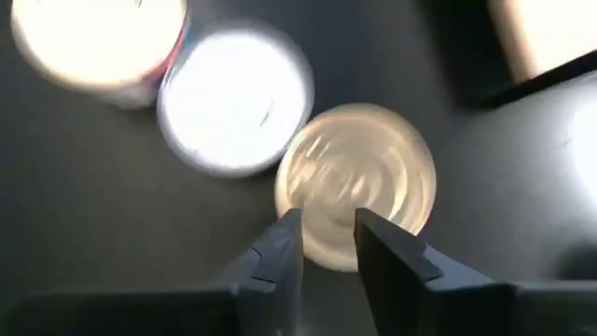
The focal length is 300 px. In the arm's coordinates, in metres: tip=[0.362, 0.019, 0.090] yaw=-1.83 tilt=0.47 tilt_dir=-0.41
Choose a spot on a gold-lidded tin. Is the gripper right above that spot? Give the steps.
Gold-lidded tin: pixel (359, 182)
Spot straight below the gripper: (319, 216)
Gap right in the image ≈ 0.019 m
Gap up in the image ≈ 0.017 m
Image right, in the arm's axes = (cos(yaw), sin(yaw)) = (cos(-1.83), sin(-1.83)) = (-0.256, -0.967)
Image up, in the arm's axes = (-sin(yaw), cos(yaw)) = (0.967, -0.256)
Move = gap right · image right + gap up · image up = 0.019 · (-0.256, -0.967) + 0.017 · (0.967, -0.256) = (0.012, -0.023) m
Target = tip + move = (0.362, 0.019) + (0.012, -0.023) = (0.374, -0.004) m
Distance to move = √(0.012² + (-0.023)²) = 0.026 m
Lined up (within 0.02 m)? 0.026 ≥ 0.02, so no
